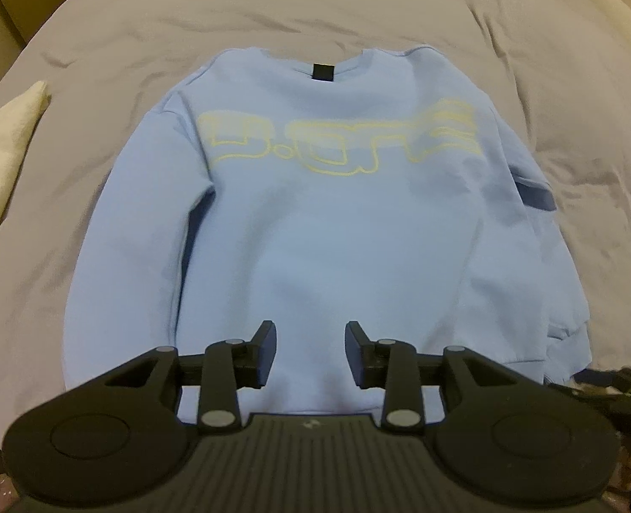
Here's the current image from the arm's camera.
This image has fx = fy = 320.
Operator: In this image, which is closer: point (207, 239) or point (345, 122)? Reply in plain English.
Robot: Going with point (207, 239).
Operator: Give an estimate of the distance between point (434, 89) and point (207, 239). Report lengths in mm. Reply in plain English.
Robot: About 314 mm apart.
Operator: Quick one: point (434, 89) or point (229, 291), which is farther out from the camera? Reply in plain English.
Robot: It's point (434, 89).
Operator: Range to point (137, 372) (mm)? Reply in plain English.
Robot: 83 mm, roughly.
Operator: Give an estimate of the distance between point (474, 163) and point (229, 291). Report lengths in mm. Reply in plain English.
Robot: About 269 mm.
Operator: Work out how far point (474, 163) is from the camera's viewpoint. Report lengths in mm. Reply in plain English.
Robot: 296 mm from the camera.
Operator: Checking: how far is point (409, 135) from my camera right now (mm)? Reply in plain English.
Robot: Point (409, 135) sits about 322 mm away.
